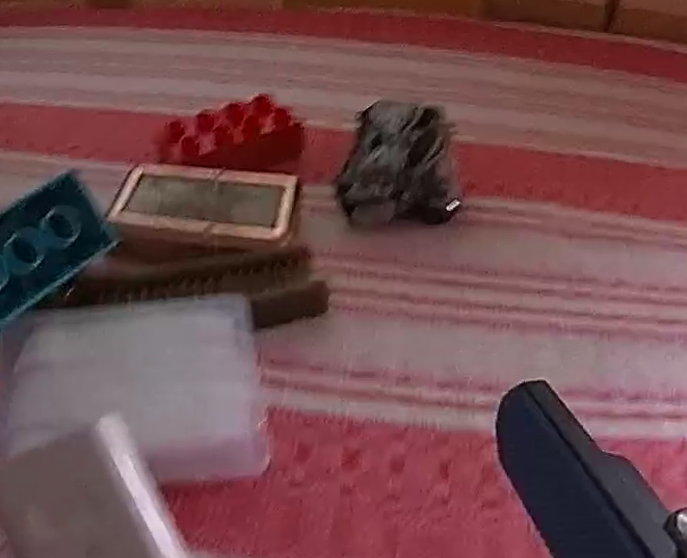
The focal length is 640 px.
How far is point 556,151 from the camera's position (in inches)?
12.61

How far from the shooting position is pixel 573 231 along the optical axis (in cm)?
27.0

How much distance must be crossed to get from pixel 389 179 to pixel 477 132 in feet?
0.33

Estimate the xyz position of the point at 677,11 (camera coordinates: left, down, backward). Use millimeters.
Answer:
(-276, -199, -428)

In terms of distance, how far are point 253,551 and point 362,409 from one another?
5.8 cm

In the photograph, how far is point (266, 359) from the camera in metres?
0.21

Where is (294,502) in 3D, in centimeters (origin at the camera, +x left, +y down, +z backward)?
(1.2, 6.3, -17.3)

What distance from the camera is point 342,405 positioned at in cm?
19.9

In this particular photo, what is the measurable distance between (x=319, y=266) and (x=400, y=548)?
0.381ft

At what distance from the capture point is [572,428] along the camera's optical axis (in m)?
0.10

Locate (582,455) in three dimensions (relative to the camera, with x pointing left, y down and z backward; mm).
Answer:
(-37, 27, -90)

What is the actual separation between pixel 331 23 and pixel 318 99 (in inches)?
4.62

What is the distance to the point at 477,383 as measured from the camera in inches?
8.22

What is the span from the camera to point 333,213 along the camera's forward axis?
0.889 feet

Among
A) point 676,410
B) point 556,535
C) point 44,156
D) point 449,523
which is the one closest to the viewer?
point 556,535

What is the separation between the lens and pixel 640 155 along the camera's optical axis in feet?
1.06

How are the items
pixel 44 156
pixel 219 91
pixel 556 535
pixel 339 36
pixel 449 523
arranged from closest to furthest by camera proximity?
pixel 556 535 → pixel 449 523 → pixel 44 156 → pixel 219 91 → pixel 339 36

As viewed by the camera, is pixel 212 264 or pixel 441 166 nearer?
pixel 212 264

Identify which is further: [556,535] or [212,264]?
[212,264]

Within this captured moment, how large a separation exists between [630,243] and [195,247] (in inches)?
7.40

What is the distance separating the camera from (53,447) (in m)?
0.13

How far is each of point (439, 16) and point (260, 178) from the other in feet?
0.89
